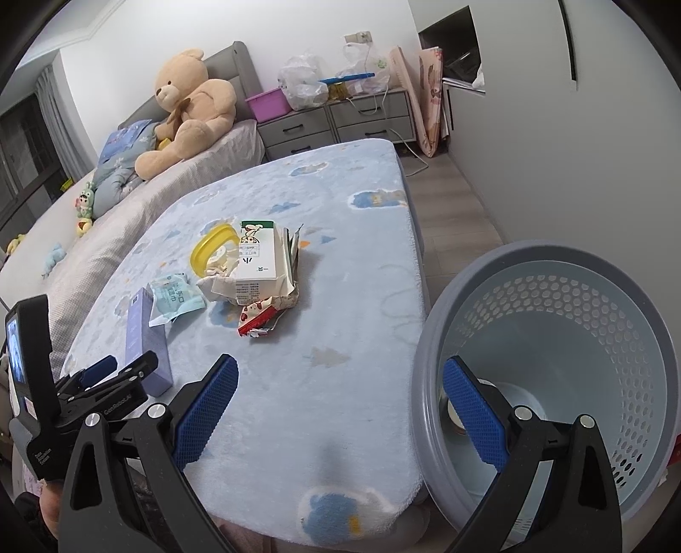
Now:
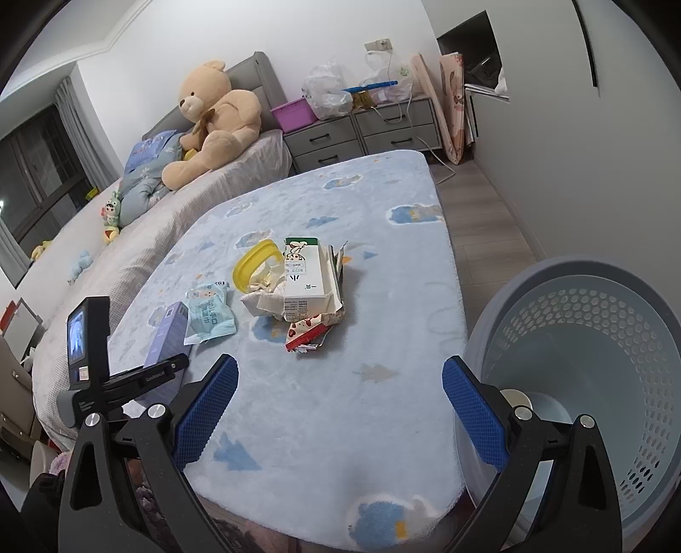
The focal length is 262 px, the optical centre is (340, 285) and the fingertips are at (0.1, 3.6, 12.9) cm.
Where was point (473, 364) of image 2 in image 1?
[427, 348]
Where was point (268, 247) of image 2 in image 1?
[225, 231]
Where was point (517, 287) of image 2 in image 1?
[479, 270]
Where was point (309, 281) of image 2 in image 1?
[261, 263]
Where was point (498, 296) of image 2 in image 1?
[458, 278]
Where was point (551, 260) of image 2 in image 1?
[516, 244]
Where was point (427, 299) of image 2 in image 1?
[382, 282]
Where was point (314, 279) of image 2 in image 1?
[267, 261]
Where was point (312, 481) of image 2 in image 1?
[261, 470]
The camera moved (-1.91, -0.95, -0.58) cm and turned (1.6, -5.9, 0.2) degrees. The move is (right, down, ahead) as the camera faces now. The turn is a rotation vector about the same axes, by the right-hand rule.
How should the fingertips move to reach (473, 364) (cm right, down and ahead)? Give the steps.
Match in image 1: (427, 348)
Lens distortion: too large to triangulate
Estimated depth ~ 15.7 cm
Right of the camera ~ 9.1 cm
Down from the camera ~ 5.4 cm
Offset = (right, down, depth) - fingertips = (9.1, 5.4, 15.7) - (0.1, 3.6, 12.9) = (9.0, 1.8, 2.8) cm
Is that point where the fingertips would close? no
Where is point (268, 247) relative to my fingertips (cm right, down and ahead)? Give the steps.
Match in image 1: (225, 231)
Lens distortion: too large to triangulate
Estimated depth ~ 29.6 cm
Right of the camera ~ -8.5 cm
Down from the camera ~ -4.4 cm
Offset = (right, down, depth) - fingertips = (-8.5, -4.4, 29.6) - (0.1, 3.6, 12.9) = (-8.6, -8.0, 16.7) cm
Is that point where the fingertips would close? no
